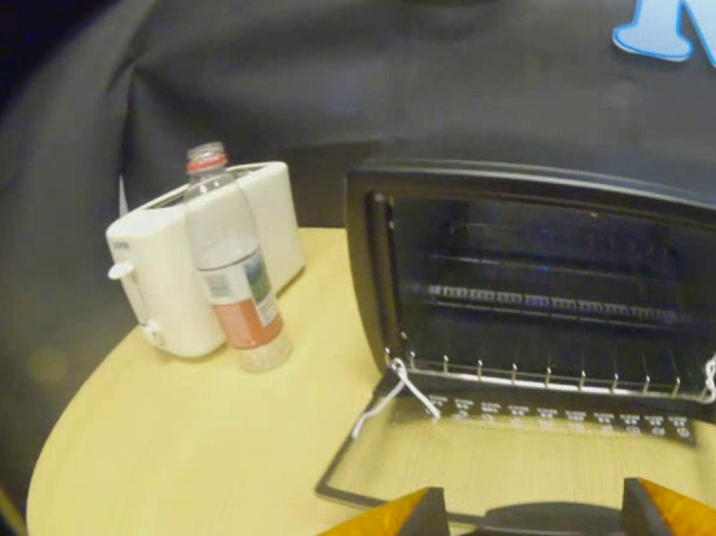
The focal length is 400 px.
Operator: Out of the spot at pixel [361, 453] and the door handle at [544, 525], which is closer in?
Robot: The door handle at [544, 525]
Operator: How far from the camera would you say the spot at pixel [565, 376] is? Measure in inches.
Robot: 10 inches
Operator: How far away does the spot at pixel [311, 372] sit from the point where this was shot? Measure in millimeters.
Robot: 354 millimeters
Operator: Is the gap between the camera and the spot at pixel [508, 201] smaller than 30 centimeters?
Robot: Yep
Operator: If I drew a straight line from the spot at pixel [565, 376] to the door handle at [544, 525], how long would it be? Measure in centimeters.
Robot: 14 centimeters
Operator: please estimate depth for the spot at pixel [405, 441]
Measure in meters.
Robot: 0.26 meters
